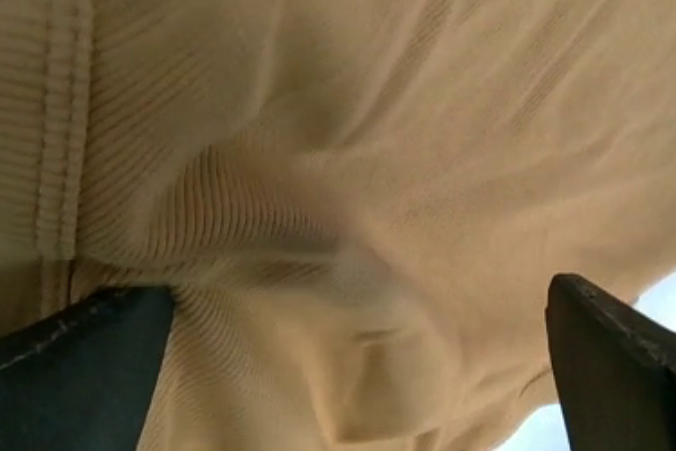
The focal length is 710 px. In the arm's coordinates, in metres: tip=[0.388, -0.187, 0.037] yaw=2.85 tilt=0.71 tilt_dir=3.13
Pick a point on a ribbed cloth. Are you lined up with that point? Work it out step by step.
Ribbed cloth: pixel (447, 38)
Where the gripper would land if lowered straight down: (307, 248)
Gap right in the picture ~ 0.049 m
Gap up in the picture ~ 0.032 m
Picture right, in the arm's axes = (cos(yaw), sin(yaw)) = (cos(2.85), sin(2.85)) = (-0.958, 0.287)
Picture up, in the arm's axes = (-sin(yaw), cos(yaw)) = (-0.287, -0.958)
Move = gap right * picture right + gap up * picture up = 0.049 * (-0.958, 0.287) + 0.032 * (-0.287, -0.958) = (-0.056, -0.017) m
Goal = tip + move = (0.388, -0.187) + (-0.056, -0.017) = (0.332, -0.204) m
Distance to move = sqrt((-0.056)**2 + (-0.017)**2) = 0.059 m
Lined up (within 0.02 m)? 0.059 >= 0.02, so no
